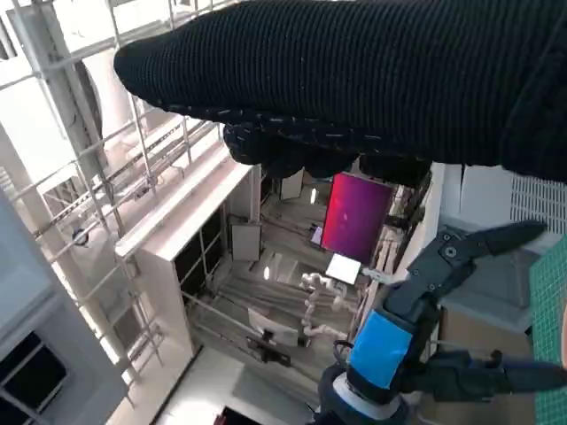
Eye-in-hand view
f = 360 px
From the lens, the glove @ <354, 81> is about 2.8 inches away.
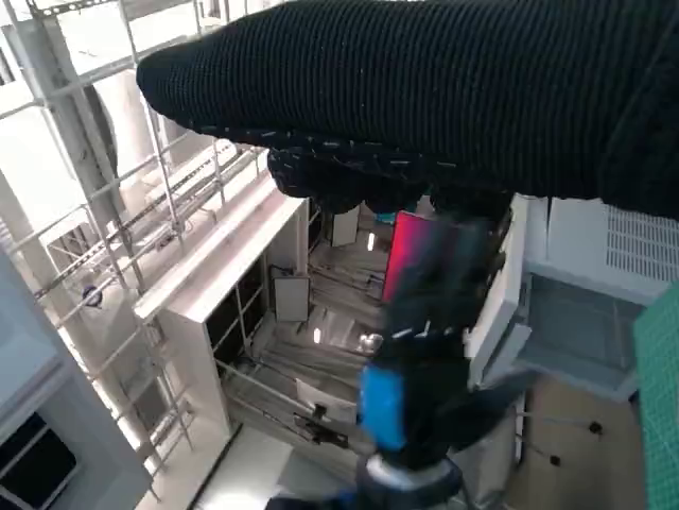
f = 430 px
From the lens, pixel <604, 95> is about 2.8 inches away.
